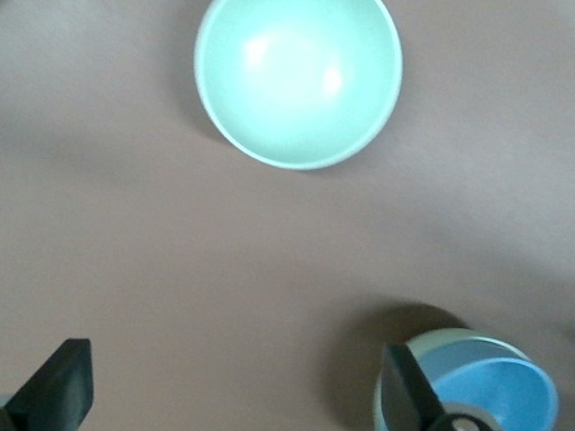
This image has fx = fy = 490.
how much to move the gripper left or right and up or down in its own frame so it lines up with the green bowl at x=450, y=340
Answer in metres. 0.148 m right, 0.075 m down.
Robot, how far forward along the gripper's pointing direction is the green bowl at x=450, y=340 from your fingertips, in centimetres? 20.3 cm.
